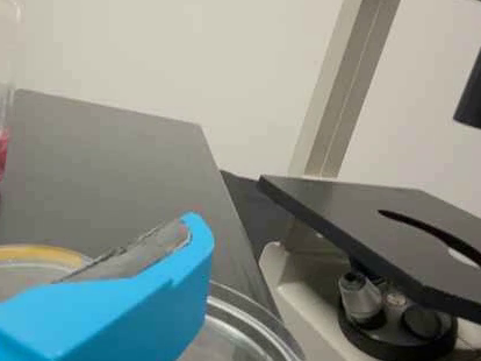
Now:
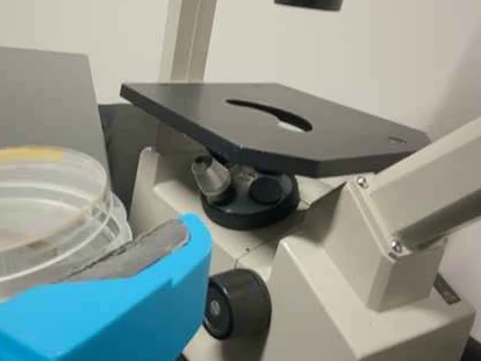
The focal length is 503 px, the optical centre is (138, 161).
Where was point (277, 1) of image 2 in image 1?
[457, 118]
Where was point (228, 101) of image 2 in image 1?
[380, 212]
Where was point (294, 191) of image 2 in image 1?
[453, 326]
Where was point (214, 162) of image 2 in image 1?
[367, 282]
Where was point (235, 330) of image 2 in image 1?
out of view
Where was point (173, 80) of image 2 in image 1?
[307, 176]
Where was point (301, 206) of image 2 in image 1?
[459, 345]
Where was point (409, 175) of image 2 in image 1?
out of view
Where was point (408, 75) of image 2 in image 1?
out of view
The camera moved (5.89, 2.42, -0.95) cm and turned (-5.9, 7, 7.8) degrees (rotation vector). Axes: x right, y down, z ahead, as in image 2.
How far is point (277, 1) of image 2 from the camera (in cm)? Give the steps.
Same point in image 1: (457, 118)
Lens distortion: too large to triangulate
Depth ≈ 35.2 cm
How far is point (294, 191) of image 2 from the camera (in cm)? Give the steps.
Same point in image 1: (453, 326)
Lens distortion: too large to triangulate
Depth ≈ 37.9 cm
